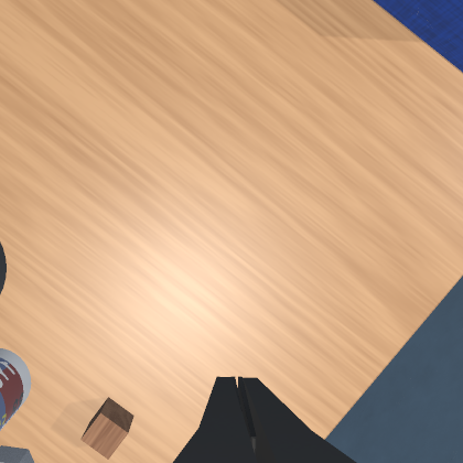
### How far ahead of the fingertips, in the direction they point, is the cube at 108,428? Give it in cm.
21.1

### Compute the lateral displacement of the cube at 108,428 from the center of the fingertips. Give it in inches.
left 3.0

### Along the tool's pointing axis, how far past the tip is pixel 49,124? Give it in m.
0.238

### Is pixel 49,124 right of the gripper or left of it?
left

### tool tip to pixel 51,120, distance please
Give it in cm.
28.7

